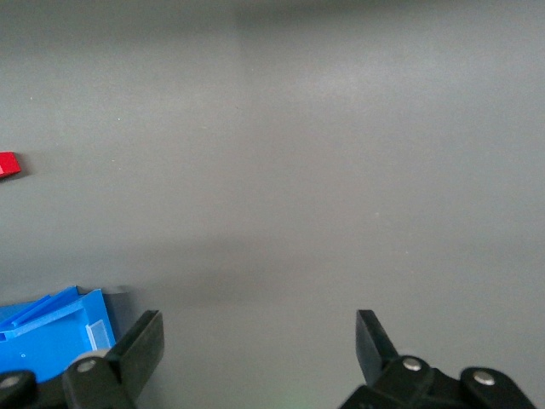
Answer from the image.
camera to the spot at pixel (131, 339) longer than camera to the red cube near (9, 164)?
No.

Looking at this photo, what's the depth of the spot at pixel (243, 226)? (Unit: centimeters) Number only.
57.0

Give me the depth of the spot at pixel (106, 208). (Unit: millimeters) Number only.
574

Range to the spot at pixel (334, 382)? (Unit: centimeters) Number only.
63.0

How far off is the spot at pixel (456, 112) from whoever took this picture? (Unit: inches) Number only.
20.3

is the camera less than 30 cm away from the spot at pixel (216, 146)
No.

